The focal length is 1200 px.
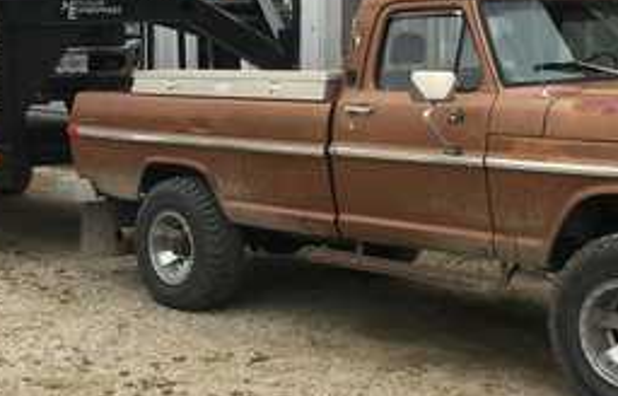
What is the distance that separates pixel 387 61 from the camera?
21.7 feet

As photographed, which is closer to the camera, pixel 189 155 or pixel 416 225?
pixel 416 225

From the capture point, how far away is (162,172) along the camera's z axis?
25.7ft

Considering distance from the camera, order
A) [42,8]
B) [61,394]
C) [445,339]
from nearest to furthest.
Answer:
[61,394] < [445,339] < [42,8]

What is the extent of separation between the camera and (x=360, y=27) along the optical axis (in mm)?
6757

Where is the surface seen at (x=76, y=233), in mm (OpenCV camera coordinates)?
(-2090, 310, 10822)

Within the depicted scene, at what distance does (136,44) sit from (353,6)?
10.5 ft

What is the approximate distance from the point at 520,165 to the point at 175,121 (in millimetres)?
2584

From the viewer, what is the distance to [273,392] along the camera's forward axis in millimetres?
6026

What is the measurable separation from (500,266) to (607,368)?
94cm

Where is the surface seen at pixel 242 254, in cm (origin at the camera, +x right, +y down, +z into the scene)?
(-41, 35, 751)

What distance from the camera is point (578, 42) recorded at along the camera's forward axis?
6.30 m

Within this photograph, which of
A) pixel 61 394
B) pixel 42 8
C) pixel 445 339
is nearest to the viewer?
pixel 61 394

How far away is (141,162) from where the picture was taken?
7.82 metres

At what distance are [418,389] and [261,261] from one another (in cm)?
328

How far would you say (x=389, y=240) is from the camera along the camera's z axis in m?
6.54

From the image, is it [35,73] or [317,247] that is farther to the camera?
[35,73]

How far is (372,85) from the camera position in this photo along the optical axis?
6.61 m

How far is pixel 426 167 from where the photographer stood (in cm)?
621

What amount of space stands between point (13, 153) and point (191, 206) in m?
2.01

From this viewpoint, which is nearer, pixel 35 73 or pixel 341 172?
pixel 341 172

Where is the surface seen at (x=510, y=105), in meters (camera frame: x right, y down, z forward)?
(0.98, -0.45, 5.85)

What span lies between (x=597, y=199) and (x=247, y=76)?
2.43 meters
